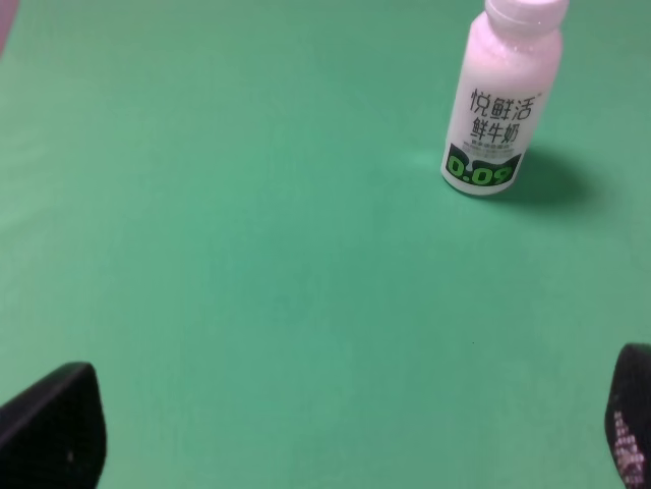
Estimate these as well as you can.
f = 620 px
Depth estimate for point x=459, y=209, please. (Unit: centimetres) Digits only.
41.0

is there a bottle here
Yep

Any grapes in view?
Nope

